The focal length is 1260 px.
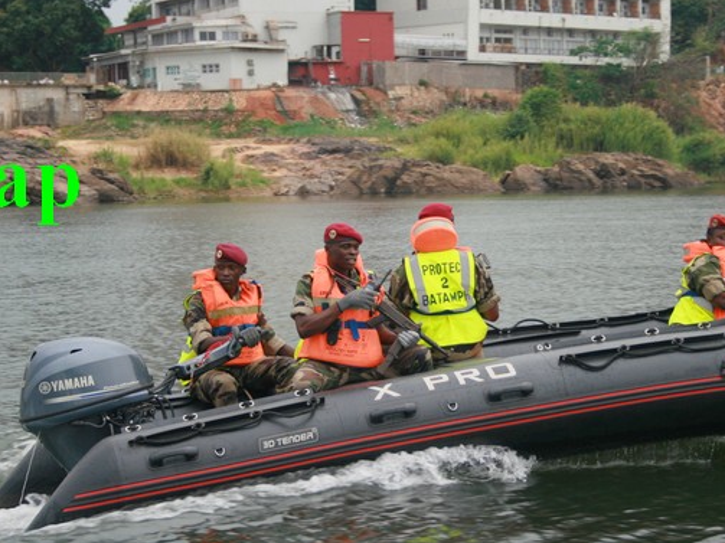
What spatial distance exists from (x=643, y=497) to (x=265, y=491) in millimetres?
2559

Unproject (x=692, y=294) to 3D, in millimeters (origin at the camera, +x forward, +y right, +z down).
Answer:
(9952, 2626, 184)

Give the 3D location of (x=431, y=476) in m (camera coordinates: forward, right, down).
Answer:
(8.73, 0.48, 1.41)

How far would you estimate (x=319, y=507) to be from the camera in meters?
8.41

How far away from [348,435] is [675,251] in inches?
657

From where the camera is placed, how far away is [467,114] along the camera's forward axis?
56019 mm

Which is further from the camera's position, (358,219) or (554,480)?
(358,219)

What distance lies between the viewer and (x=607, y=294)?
17848mm

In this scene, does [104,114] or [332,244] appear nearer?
[332,244]

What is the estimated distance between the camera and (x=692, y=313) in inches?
391

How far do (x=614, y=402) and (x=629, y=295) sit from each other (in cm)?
901

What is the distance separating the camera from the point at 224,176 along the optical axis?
46.4 m

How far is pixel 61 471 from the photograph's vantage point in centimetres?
882

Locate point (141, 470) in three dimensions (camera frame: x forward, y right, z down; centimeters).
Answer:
(812, -140, 127)

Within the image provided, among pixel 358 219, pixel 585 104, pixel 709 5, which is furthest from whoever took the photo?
pixel 709 5

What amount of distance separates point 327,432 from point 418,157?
4144 centimetres

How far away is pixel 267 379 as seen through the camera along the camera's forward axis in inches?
356

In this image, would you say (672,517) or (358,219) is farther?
(358,219)

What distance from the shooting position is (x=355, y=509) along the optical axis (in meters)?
8.40

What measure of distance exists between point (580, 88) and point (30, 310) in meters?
47.5

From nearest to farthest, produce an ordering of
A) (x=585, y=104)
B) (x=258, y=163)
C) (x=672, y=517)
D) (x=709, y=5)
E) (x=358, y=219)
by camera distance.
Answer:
1. (x=672, y=517)
2. (x=358, y=219)
3. (x=258, y=163)
4. (x=585, y=104)
5. (x=709, y=5)

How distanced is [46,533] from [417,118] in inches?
2064

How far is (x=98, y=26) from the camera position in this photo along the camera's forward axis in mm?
66829
